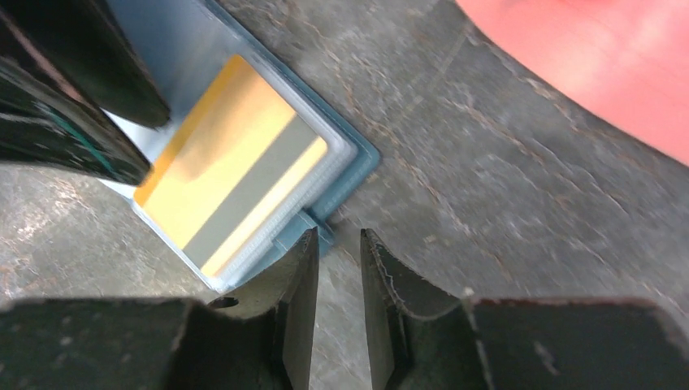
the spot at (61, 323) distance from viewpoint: 3.2 centimeters
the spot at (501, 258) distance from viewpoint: 16.1 centimeters
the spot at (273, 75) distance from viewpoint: 13.7 centimeters
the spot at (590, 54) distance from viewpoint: 12.7 centimeters
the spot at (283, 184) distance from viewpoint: 14.4 centimeters
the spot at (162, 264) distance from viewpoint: 18.7 centimeters
